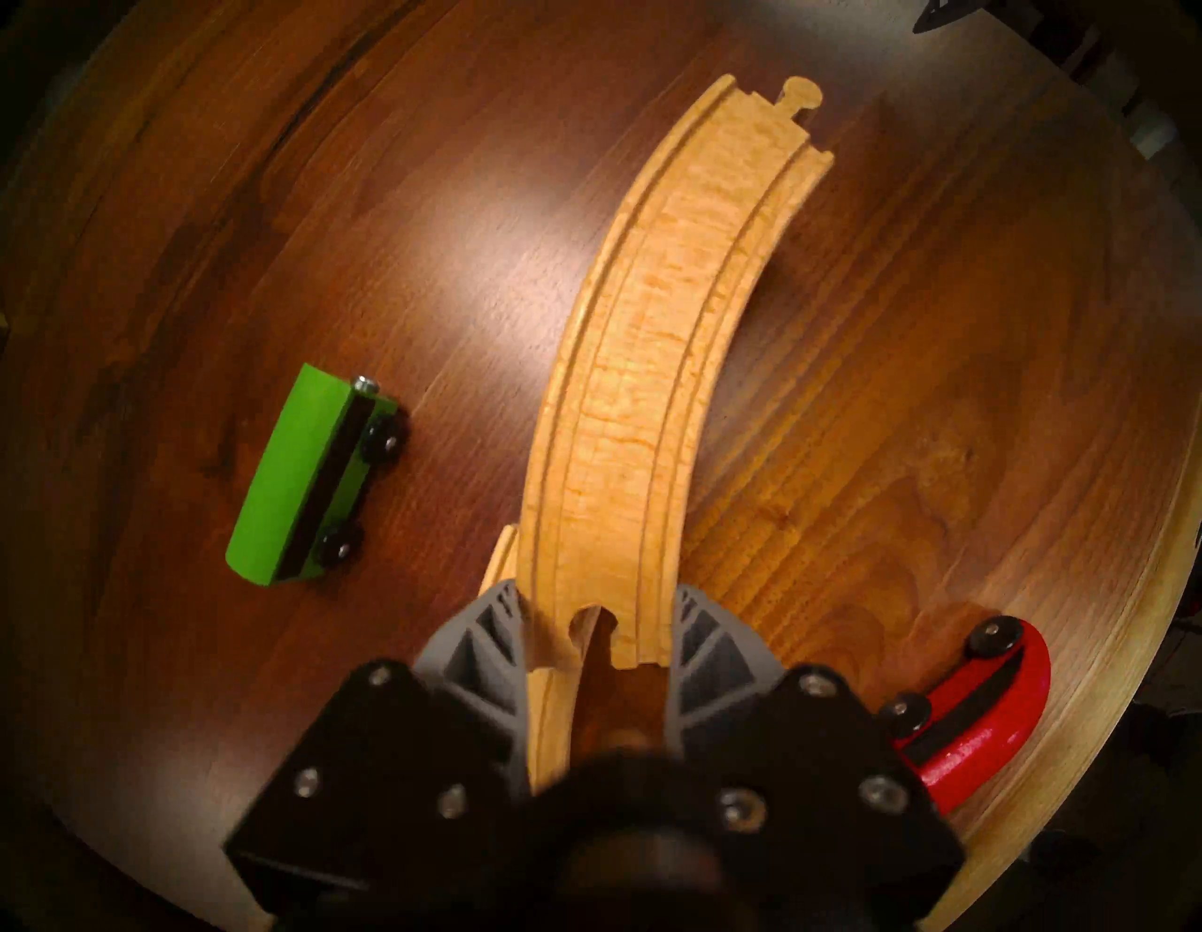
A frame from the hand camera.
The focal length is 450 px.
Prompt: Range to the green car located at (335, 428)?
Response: 13.6 cm

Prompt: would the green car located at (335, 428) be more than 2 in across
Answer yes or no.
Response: no

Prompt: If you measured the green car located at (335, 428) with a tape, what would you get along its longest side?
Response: 7.4 cm

